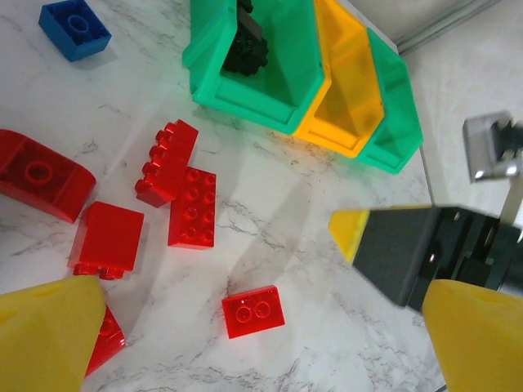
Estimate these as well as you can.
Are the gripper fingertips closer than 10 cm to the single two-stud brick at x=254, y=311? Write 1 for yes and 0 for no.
0
